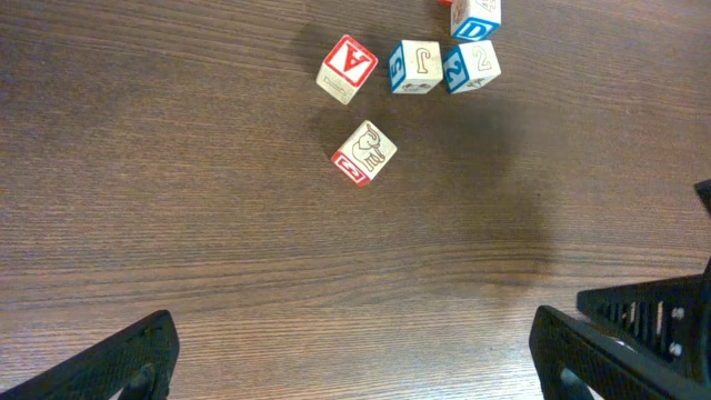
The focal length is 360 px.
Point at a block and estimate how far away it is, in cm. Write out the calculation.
Position in the image: (349, 65)
Endpoints: (328, 92), (362, 46)
Apparent span = √((362 − 328)² + (92 − 46)²) = 57 px
Physical span ≈ 4.1 cm
Depth = focal length × physical span ÷ apparent span = 360 × 4.1 ÷ 57 = 25.9 cm
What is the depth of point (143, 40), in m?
0.24
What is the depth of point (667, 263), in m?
0.35
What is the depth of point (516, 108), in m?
0.32
